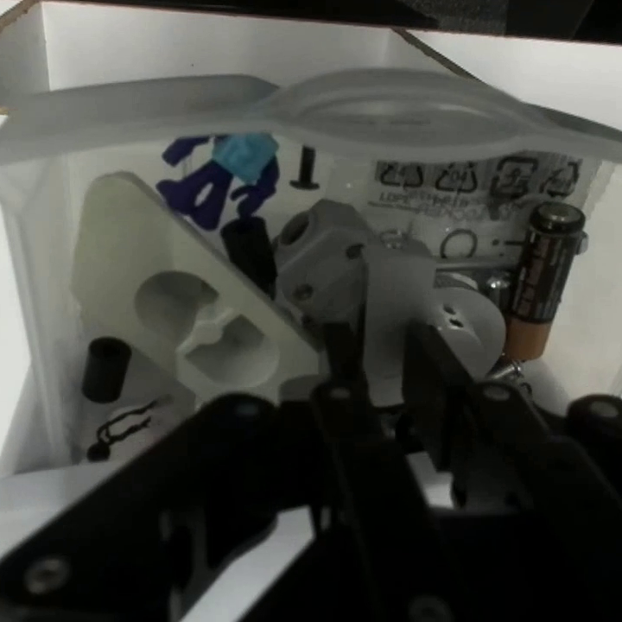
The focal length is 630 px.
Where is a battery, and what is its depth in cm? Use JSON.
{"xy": [556, 223], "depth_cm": 16.8}
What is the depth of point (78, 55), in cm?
52.8
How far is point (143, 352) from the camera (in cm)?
17.2
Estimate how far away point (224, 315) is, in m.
0.162
